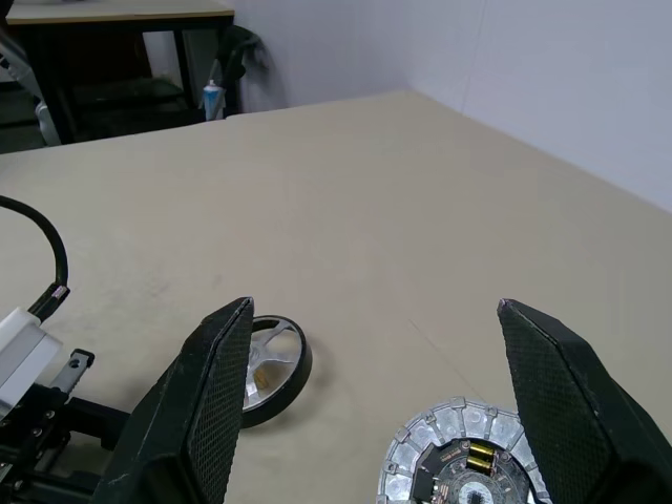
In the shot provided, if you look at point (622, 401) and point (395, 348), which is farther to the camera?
point (395, 348)

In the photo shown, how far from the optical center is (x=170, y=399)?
2.75 inches

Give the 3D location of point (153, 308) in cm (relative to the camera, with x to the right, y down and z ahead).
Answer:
(-14.6, 4.7, 33.9)

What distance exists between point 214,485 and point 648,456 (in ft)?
0.229

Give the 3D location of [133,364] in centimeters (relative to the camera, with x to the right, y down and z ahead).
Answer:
(-14.1, 8.2, 29.4)

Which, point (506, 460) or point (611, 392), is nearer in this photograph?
point (611, 392)

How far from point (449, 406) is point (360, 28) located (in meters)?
0.860

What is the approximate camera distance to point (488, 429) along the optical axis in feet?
0.635

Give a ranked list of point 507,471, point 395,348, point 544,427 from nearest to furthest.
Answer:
point 544,427
point 507,471
point 395,348

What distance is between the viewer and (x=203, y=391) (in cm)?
7.2

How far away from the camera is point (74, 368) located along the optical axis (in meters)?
0.224

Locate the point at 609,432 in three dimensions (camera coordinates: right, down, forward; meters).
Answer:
(0.044, 0.028, 0.064)

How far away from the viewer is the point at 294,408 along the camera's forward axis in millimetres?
261

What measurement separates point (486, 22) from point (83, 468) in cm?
73.4

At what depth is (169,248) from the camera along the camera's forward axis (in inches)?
15.80

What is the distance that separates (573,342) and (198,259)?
0.352 m

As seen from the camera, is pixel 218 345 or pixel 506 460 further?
pixel 506 460

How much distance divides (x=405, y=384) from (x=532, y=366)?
0.656 ft

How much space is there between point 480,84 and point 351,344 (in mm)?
557

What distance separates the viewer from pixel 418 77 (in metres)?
0.789

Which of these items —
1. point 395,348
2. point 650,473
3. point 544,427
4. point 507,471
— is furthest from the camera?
point 395,348

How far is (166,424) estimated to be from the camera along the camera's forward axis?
66 millimetres

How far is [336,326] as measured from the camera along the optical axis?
12.52 inches
